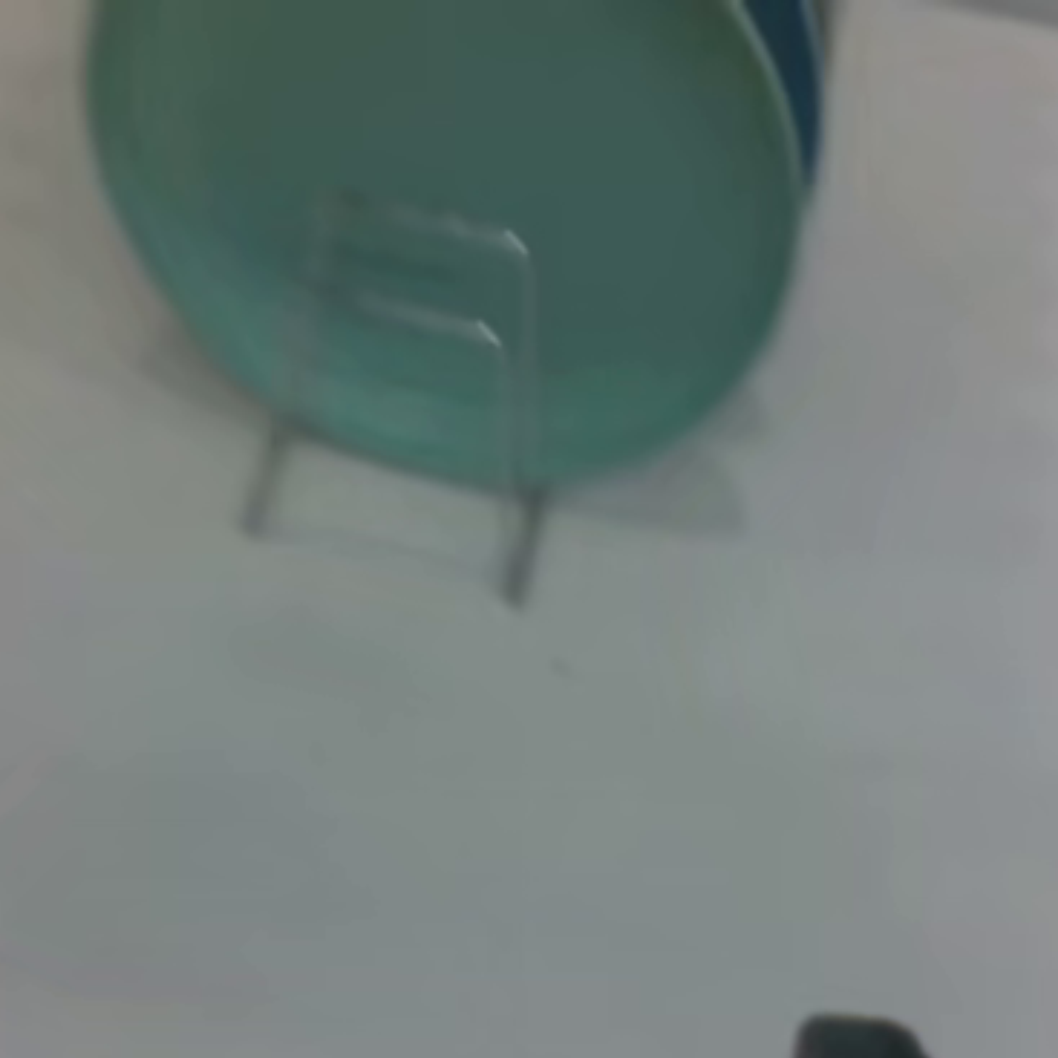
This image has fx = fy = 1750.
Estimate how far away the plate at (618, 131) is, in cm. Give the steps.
True size ≈ 19.3 cm
Edge pixels: (134, 243), (794, 243)
Apparent size = 794 − 134 = 660 px
Distance from the camera = focal length × true size / apparent size = 1750 × 19.3 / 660 = 51.2 cm
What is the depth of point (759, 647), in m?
0.533
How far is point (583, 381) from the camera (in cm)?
53.4
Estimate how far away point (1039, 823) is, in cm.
50.5
